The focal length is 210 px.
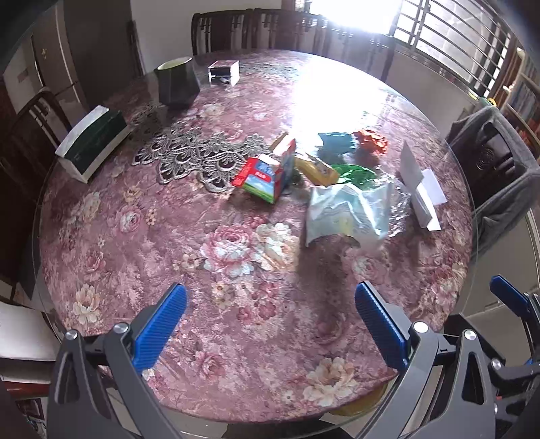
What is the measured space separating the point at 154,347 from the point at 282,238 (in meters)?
0.196

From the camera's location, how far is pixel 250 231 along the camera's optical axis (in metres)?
0.251

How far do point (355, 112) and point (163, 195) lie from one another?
17.63 inches

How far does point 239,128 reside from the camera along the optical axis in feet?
1.144

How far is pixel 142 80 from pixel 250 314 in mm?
849

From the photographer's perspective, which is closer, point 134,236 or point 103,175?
point 134,236

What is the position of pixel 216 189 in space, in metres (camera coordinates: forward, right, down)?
(0.278, -0.076, -0.050)

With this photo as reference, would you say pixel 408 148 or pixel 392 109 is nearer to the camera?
pixel 408 148

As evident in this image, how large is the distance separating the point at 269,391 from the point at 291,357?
0.152ft

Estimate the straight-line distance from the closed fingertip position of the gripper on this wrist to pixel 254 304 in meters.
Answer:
0.096

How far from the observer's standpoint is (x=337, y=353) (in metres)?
0.187

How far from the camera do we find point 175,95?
33.8cm

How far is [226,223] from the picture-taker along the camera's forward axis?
25.5 cm

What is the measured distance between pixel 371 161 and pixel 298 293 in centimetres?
26.7

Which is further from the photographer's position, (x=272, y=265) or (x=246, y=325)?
(x=272, y=265)

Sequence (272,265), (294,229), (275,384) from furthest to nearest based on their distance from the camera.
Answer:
1. (294,229)
2. (272,265)
3. (275,384)

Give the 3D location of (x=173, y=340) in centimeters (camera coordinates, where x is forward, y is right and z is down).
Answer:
(18.3, -10.6, 12.6)

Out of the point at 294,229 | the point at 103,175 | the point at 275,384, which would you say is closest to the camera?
the point at 275,384

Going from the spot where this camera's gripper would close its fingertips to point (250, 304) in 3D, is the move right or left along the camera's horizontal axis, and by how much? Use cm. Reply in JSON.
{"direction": "left", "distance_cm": 2.1}

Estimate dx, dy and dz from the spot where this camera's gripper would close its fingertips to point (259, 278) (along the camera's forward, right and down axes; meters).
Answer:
(0.095, -0.013, 0.023)

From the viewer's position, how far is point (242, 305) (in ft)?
0.687

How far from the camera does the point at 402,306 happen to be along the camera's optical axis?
0.213m

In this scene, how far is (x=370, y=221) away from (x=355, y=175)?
0.344 feet

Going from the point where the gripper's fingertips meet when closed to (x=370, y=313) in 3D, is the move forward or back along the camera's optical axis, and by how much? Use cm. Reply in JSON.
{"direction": "back", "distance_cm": 4.2}

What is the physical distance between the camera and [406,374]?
0.042 m

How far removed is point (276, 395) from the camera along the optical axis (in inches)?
6.40

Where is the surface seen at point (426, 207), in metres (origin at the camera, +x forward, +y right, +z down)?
(0.232, 0.221, -0.026)
